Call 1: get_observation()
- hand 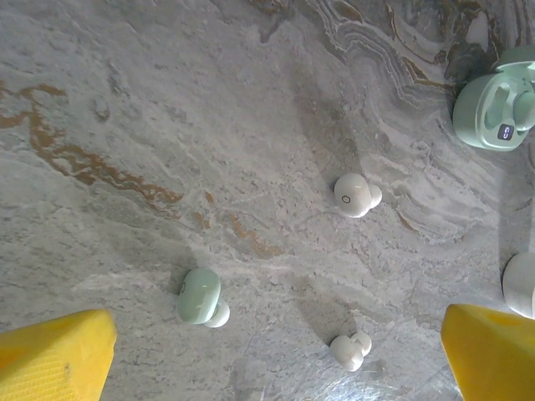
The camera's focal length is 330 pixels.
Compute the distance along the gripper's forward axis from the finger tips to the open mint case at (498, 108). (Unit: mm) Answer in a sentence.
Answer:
For the fingertips to be even with the open mint case at (498, 108), the arm must advance 115 mm.
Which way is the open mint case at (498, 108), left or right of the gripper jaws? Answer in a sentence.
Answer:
Relative to the gripper, the open mint case at (498, 108) is on the right.
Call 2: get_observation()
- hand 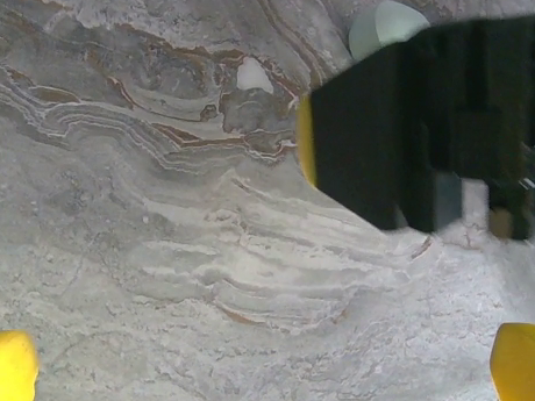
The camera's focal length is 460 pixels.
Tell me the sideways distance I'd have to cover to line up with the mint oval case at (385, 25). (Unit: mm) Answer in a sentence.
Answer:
For the fingers to line up with the mint oval case at (385, 25), the hand should shift 69 mm to the right.
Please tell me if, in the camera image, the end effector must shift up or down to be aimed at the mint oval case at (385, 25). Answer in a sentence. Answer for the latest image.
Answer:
In the wrist camera frame, the gripper points at the mint oval case at (385, 25) by going up.
